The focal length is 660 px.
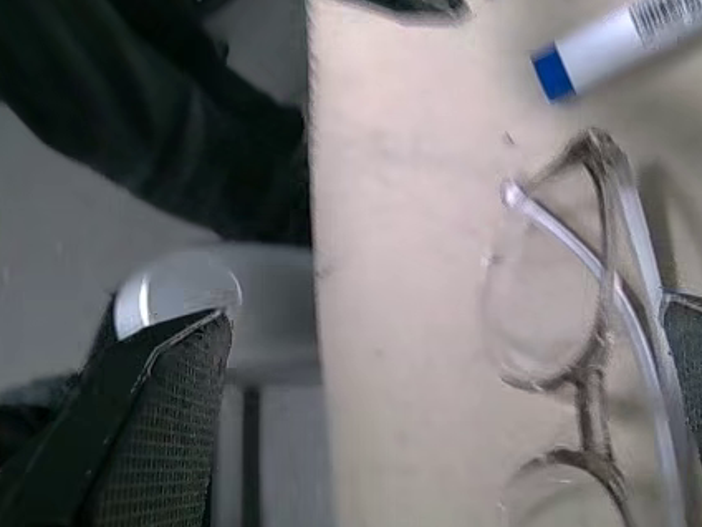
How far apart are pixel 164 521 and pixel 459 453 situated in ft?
0.28

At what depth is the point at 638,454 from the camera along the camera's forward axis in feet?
0.40

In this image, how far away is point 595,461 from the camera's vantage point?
126mm

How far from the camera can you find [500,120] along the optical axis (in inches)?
6.47

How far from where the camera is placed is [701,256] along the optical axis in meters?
0.12

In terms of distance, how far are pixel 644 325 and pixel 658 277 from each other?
0.41 inches

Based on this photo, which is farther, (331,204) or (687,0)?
(331,204)

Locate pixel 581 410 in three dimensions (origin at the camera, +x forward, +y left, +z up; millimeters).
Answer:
(131, -47, -30)

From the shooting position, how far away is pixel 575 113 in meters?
0.15

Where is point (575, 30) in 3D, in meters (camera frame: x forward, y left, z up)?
(0.154, -0.053, 0.055)

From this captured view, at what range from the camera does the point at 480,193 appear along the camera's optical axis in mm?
162

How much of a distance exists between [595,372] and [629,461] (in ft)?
0.06

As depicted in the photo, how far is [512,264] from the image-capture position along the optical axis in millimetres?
151

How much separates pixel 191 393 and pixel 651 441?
87 mm

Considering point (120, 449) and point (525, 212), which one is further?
point (525, 212)

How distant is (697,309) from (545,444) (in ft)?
0.18

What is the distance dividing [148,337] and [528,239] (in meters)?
0.10

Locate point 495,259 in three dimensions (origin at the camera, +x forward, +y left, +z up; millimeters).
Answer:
(155, -34, 1)

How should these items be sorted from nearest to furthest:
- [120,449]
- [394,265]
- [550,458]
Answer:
[120,449], [550,458], [394,265]

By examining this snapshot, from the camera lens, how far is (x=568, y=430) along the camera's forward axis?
0.13 meters

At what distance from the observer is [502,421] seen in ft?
0.46

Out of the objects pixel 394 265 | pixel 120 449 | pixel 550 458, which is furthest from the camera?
pixel 394 265
